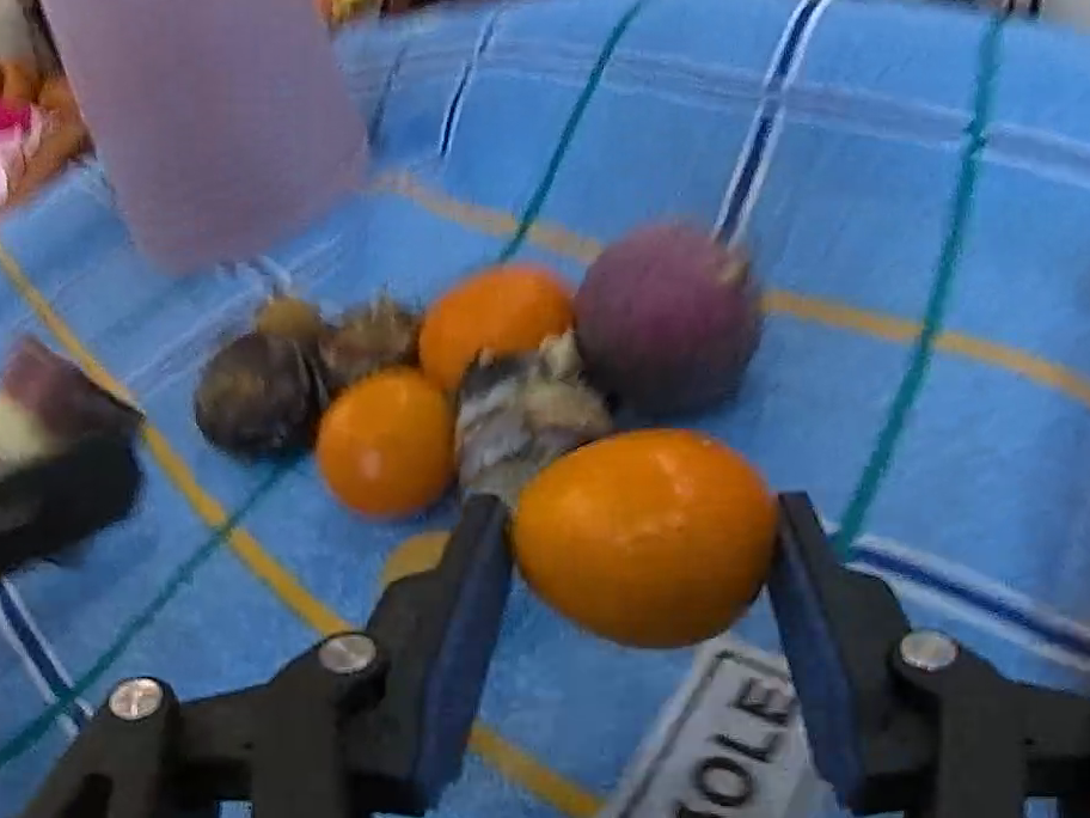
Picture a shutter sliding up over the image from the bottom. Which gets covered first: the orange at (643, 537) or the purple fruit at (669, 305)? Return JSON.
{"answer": "the orange"}

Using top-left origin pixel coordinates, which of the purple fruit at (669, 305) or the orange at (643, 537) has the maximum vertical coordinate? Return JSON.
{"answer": "the orange"}

